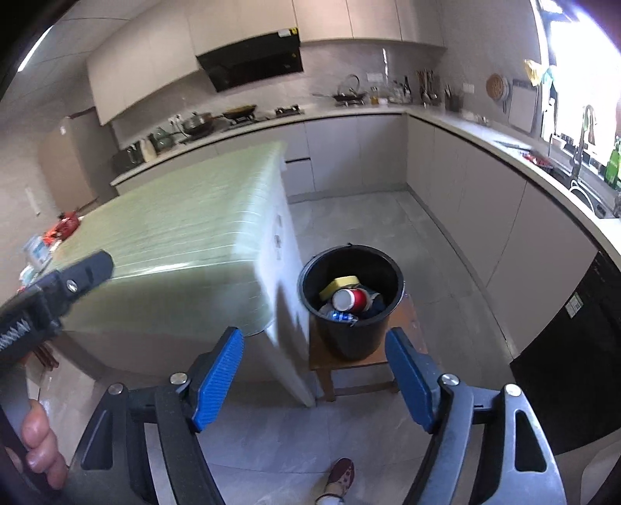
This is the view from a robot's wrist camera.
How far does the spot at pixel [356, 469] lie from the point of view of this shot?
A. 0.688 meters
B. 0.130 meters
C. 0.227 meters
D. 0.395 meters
A

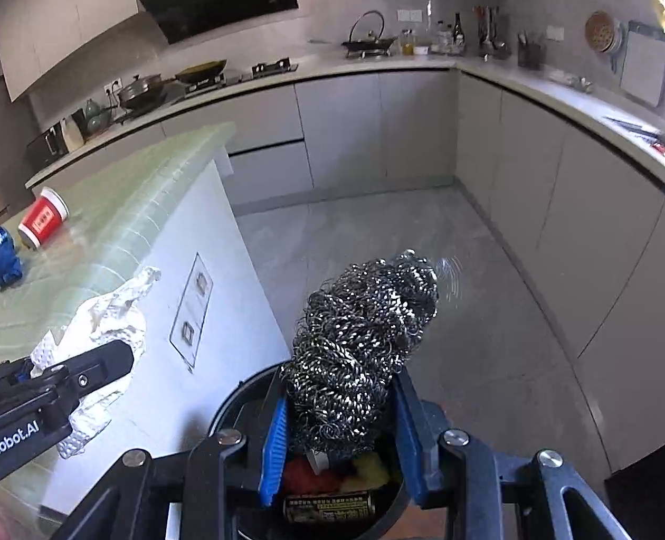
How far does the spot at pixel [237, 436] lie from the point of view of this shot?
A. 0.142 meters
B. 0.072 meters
B

